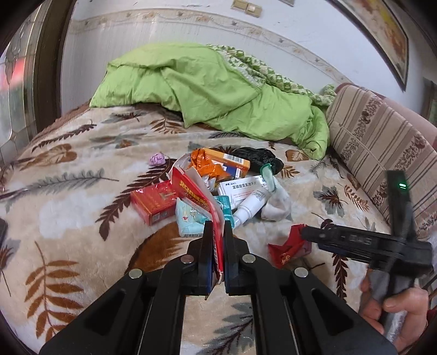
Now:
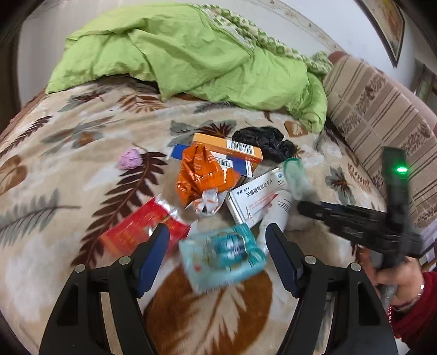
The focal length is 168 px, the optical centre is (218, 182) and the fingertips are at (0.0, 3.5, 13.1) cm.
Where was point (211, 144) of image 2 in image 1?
[213, 155]
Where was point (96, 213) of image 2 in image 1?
[129, 185]
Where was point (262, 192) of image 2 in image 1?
[245, 188]
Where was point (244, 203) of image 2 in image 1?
[230, 192]
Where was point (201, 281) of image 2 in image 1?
[186, 227]
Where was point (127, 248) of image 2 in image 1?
[148, 201]
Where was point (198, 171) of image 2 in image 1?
[199, 165]
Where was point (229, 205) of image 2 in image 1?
[219, 191]
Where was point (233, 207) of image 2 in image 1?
[221, 192]
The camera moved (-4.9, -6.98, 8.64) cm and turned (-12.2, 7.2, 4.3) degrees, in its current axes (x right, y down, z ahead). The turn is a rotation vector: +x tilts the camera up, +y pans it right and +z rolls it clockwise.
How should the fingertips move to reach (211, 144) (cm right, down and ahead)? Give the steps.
Match in image 1: (213, 155)
Lens distortion: small
Without the rotation = (213, 155) rotated by (12.2, -7.2, -4.3) degrees = (187, 117)
Parallax in y = 117 − 144 = -27 px
Pixels from centre = 117 − 182 = -65 px
Depth = (focal length × move down − pixels from centre × move ahead) / parallax = (168 × (-6.98) − (-65) × 8.64) / (-27) = (-1172.64 − (-561.6)) / (-27) = -611.04 / (-27) = 22.6 cm
Right of the camera = (x − centre x) × depth / focal length = (211 − 218) × 22.6 / 168 = -0.9 cm
Down from the camera = (y − centre y) × depth / focal length = (144 − 182) × 22.6 / 168 = -5.1 cm
Offset = (right, down, depth) − fingertips = (-0.9, -5.1, 22.6) − (0.0, 3.5, 13.1) = (-0.9, -8.6, 9.5) cm
Between the fingers? no
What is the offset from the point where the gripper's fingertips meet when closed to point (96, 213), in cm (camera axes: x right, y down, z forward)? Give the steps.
Match in image 1: (129, 185)
Lens distortion: too large to triangulate
Estimated depth ≈ 15.0 cm
Right of the camera ≈ -13.6 cm
Down from the camera ≈ 3.5 cm
Offset = (right, down, depth) − fingertips = (-13.6, 3.5, 15.0) − (0.0, 3.5, 13.1) = (-13.6, 0.0, 1.9) cm
Between the fingers? no
